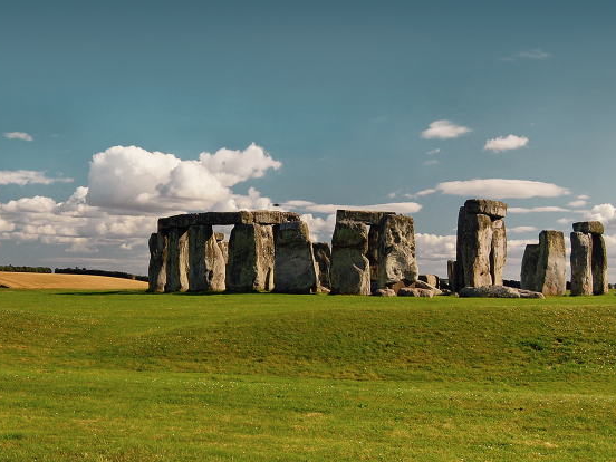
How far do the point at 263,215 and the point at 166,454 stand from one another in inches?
1168

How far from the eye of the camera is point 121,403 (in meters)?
14.7

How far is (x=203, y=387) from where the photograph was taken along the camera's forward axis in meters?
16.6

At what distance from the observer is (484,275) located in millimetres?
39467

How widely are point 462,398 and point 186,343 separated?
9.30 metres

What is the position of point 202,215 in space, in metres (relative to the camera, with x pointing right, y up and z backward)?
(-6.01, 0.85, -40.39)

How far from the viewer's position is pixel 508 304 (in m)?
28.3

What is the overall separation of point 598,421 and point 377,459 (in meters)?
5.60

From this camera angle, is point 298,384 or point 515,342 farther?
point 515,342

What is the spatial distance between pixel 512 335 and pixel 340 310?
629 cm

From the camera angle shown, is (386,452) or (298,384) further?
(298,384)

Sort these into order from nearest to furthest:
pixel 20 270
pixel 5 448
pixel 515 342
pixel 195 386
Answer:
pixel 5 448, pixel 195 386, pixel 515 342, pixel 20 270

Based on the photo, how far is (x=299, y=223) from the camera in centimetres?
3687

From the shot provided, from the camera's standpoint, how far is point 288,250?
37.1 meters

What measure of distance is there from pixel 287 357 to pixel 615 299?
62.8 ft

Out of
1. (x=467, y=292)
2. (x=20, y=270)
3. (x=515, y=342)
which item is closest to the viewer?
(x=515, y=342)

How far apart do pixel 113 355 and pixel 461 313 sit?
38.9 ft

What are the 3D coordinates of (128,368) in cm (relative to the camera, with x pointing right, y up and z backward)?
(-507, -390, -2005)

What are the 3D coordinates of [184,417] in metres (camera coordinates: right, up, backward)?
(-2.37, -3.59, -13.69)

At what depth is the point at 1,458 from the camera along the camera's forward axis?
10.4 metres

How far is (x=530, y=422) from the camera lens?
1443 cm

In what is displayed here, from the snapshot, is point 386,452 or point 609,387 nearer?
point 386,452

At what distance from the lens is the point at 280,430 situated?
43.1ft
